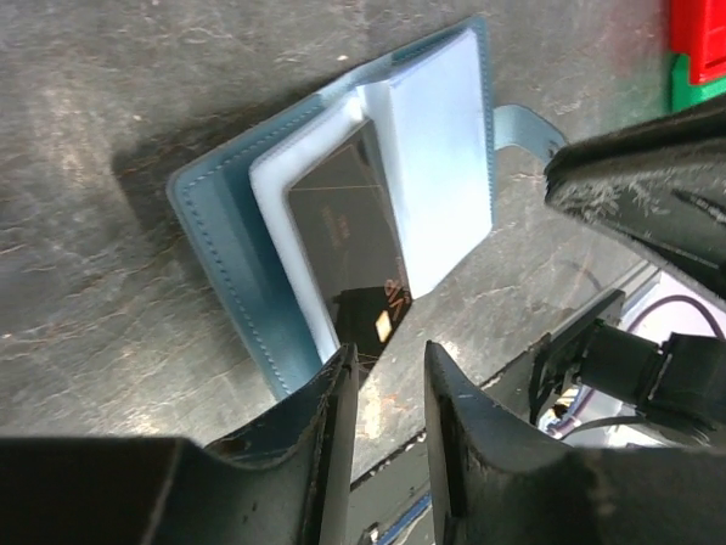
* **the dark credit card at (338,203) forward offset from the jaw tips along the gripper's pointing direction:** 38 millimeters
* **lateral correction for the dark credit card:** left 16 millimeters
